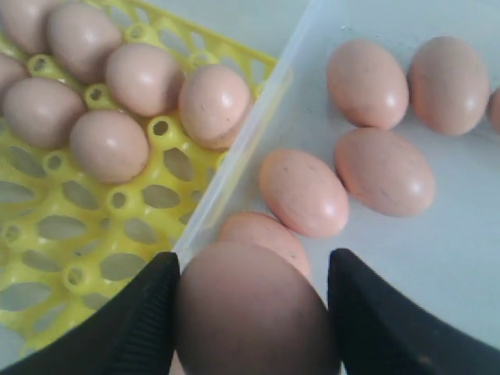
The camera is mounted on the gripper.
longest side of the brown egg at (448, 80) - 0.056 m
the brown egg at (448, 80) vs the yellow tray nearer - the brown egg
